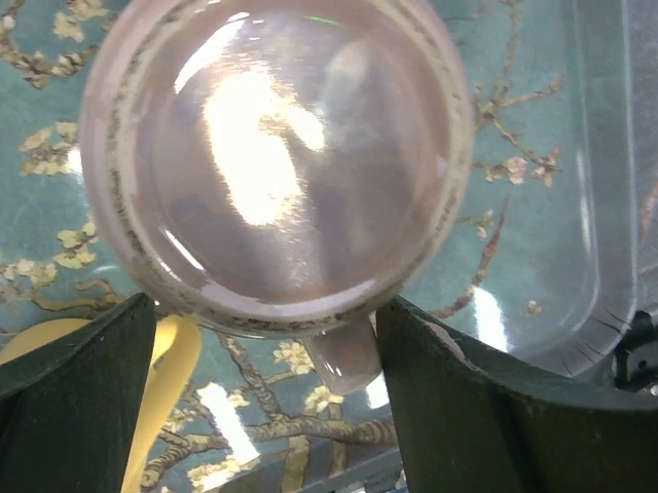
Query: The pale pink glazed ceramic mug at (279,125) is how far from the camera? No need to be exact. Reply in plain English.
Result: The camera sees the pale pink glazed ceramic mug at (279,125) at a depth of 9cm.
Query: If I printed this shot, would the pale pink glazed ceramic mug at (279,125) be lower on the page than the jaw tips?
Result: No.
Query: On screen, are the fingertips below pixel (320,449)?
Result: No.
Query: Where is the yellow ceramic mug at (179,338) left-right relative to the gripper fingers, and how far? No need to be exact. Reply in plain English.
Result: Centering the tool tip on the yellow ceramic mug at (179,338) calls for a sideways translation of 4cm left.
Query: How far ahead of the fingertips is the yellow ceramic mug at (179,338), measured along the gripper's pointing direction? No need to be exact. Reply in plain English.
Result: The axial distance from the jaws to the yellow ceramic mug at (179,338) is 1cm.
